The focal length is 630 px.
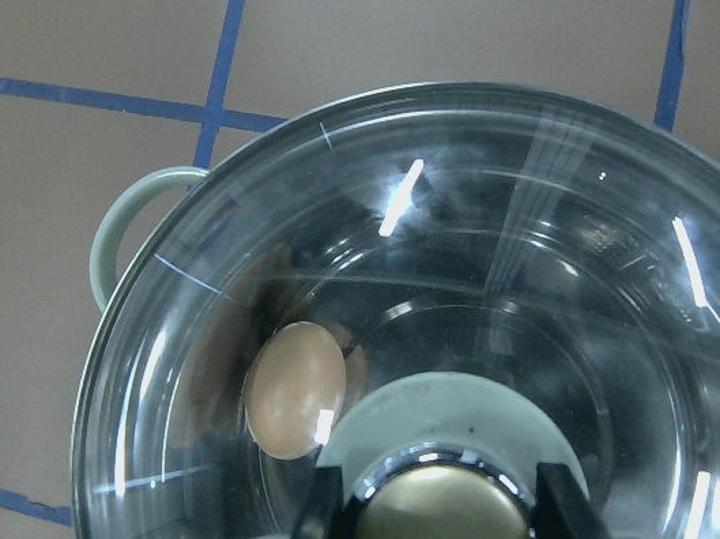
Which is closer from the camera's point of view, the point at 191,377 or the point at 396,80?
the point at 191,377

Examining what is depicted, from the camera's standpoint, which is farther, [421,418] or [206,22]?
[206,22]

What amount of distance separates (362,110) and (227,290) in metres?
0.082

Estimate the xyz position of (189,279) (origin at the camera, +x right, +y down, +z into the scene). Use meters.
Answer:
(-0.059, 0.004, 0.222)

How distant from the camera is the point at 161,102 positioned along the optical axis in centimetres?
37.6

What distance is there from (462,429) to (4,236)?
0.340m

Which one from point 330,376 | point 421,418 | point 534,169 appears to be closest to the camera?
point 421,418

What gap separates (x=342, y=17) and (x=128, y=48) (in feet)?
0.428

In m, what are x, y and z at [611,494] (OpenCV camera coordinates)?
(0.109, 0.097, 0.268)

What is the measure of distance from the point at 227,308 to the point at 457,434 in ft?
0.386

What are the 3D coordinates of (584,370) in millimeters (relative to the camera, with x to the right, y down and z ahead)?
(98, 44, 272)

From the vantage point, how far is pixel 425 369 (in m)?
0.292

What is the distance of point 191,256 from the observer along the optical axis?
219 millimetres

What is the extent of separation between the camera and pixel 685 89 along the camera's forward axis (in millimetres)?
319

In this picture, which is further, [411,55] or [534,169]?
[411,55]

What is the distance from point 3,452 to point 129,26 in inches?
10.25

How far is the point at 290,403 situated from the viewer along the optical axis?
0.871 ft

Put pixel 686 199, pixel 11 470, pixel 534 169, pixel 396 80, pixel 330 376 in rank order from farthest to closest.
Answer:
pixel 11 470 > pixel 396 80 > pixel 330 376 > pixel 534 169 > pixel 686 199

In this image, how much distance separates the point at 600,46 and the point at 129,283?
265 mm

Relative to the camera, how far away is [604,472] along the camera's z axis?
27.1 centimetres

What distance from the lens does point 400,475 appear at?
0.137 metres

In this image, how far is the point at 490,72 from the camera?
0.339 m

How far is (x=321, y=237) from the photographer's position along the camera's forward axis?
250 mm
